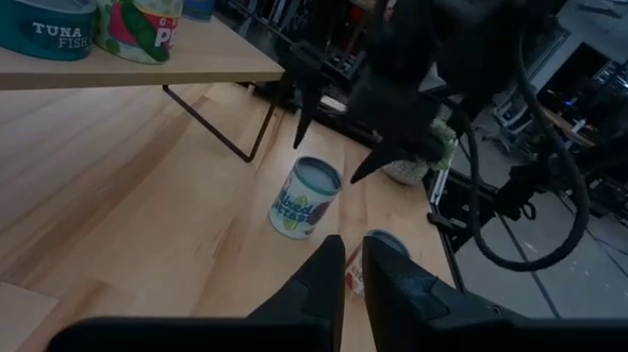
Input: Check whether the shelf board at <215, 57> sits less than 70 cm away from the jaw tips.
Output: yes
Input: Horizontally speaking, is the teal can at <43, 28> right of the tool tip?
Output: no
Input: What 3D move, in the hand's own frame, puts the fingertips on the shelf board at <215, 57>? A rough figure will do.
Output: left 13 cm, then up 7 cm, then forward 29 cm
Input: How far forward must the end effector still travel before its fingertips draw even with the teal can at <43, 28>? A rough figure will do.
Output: 14 cm
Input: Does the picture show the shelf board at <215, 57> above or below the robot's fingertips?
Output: above
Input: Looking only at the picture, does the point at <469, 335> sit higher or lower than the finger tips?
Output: lower
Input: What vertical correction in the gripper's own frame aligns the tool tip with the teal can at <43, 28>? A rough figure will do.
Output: up 8 cm
